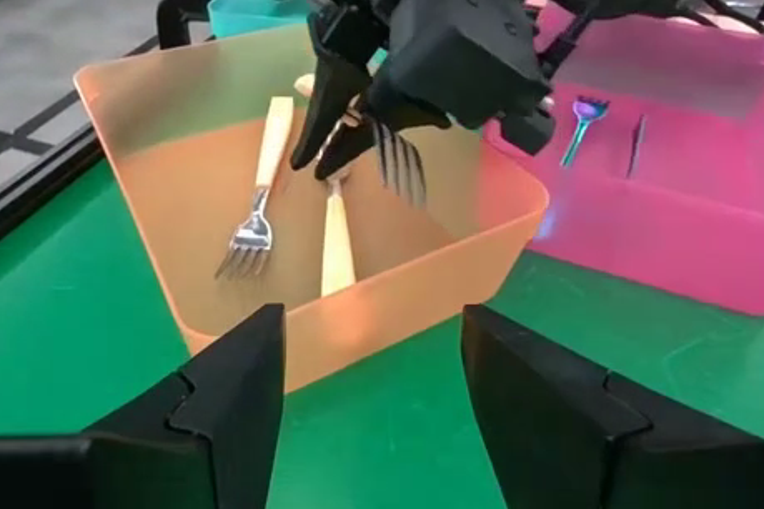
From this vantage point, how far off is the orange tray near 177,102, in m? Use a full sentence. Seen from the camera, the orange tray near 177,102 lies at a depth of 0.392 meters.
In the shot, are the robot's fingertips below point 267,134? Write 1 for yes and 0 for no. 1.
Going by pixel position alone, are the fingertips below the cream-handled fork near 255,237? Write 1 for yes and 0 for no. 1.
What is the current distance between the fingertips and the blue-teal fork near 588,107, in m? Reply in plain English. Straight-line range from the fingertips to the blue-teal fork near 588,107: 0.400 meters.
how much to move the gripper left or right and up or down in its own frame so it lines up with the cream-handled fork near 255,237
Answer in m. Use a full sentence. The sideways and vertical offset from the gripper's axis to the cream-handled fork near 255,237 is 0.053 meters to the left and 0.056 meters down.
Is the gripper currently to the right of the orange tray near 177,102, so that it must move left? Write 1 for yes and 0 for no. 1
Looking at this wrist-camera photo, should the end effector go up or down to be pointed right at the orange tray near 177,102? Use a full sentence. The gripper, to aim squarely at the orange tray near 177,102, must move in the image up.
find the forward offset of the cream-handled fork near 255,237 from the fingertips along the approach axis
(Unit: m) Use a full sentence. The forward offset of the cream-handled fork near 255,237 from the gripper's fingertips along the approach axis is 0.207 meters.
